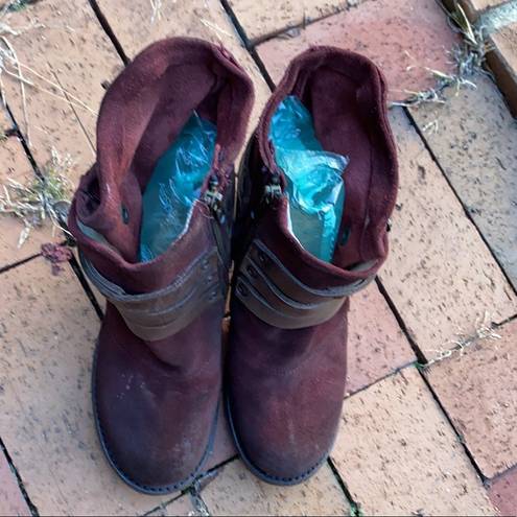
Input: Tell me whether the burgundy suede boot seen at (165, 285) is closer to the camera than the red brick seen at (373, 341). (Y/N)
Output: Y
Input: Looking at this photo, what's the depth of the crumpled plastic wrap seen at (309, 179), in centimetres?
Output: ~75.2 centimetres
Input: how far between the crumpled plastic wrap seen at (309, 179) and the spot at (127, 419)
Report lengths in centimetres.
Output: ~19.7 centimetres
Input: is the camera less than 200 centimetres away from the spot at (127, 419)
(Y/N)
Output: Y
